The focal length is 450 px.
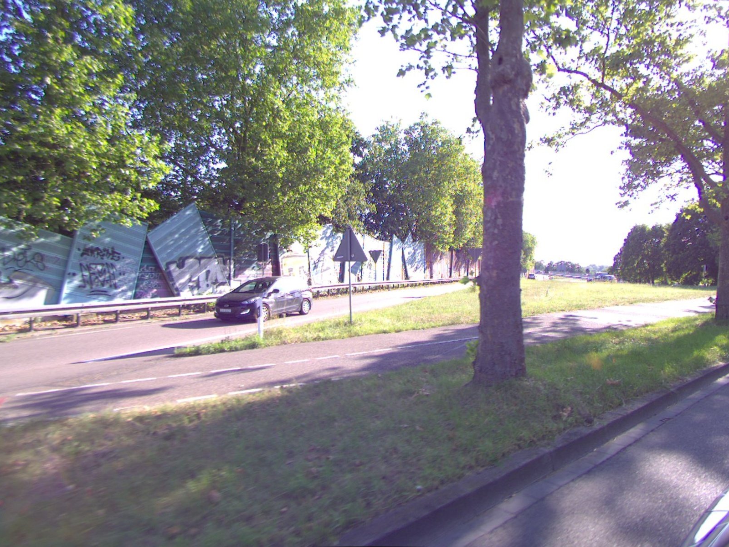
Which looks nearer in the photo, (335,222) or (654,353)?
(654,353)

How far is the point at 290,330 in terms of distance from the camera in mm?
11626

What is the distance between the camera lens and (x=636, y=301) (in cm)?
2223

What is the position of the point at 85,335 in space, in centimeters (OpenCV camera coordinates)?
(-735, 156, 1207)

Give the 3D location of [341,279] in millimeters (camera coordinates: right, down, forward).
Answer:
(-1646, 397, 32735)

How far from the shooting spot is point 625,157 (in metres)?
21.7

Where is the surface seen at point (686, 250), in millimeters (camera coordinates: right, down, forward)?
(55388, -3880, 76851)

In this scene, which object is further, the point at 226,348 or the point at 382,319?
the point at 382,319

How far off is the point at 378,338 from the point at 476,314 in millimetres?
5880

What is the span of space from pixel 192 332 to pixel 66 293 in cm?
565

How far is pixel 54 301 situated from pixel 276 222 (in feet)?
40.1

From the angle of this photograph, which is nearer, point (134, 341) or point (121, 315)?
point (134, 341)

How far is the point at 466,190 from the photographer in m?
58.0

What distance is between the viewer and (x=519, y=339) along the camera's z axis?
10.6 meters

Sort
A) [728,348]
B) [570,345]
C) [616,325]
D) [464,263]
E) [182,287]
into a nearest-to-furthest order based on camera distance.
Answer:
[728,348]
[570,345]
[616,325]
[182,287]
[464,263]

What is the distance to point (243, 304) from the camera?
15.2 meters

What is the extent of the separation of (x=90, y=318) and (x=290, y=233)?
12088mm

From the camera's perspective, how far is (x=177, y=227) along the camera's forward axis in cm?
1881

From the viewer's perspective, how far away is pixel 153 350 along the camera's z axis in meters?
9.51

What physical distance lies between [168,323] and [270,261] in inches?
422

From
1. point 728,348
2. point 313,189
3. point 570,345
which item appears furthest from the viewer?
point 313,189

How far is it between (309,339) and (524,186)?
746cm

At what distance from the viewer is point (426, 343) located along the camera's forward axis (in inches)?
393
